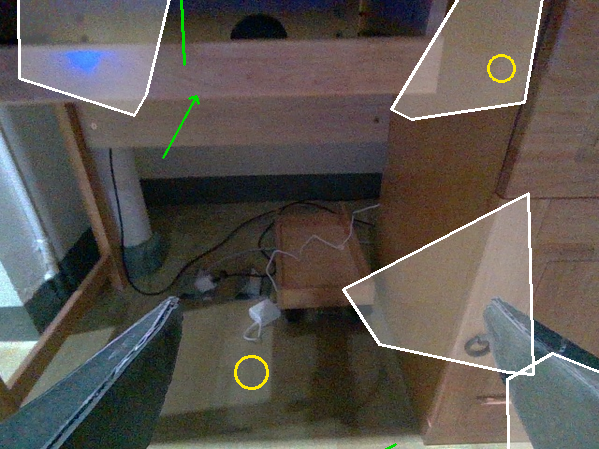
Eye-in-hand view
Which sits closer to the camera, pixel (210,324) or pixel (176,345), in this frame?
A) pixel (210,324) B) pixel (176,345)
B
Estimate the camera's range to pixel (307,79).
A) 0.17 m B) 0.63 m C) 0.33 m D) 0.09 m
C
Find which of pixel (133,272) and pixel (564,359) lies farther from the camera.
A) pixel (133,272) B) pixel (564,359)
A
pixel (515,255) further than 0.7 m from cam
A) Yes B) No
B
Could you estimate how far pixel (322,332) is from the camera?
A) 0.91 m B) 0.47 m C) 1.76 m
A
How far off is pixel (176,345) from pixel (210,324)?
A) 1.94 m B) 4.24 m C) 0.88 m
C
